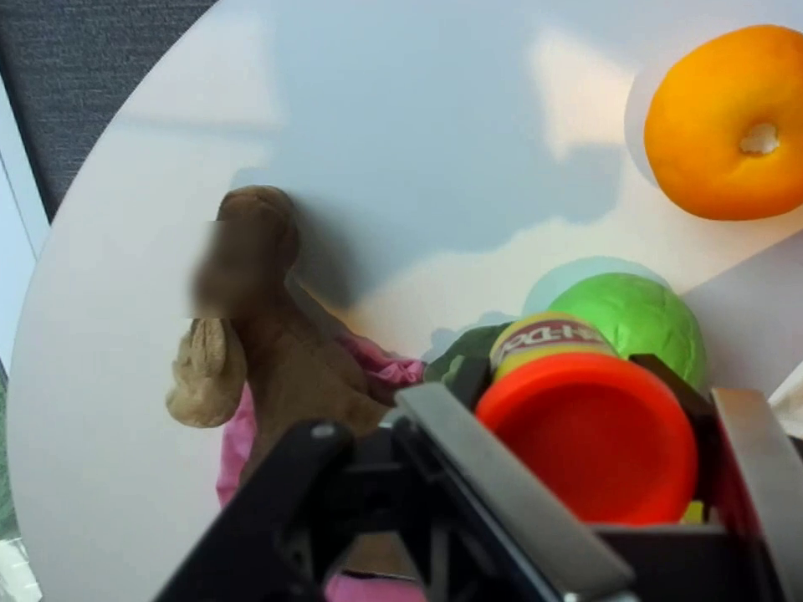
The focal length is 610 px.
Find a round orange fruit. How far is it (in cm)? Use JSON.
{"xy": [750, 109], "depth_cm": 21.8}
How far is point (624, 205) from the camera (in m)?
0.300
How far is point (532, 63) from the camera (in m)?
0.277
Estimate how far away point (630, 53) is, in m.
0.271
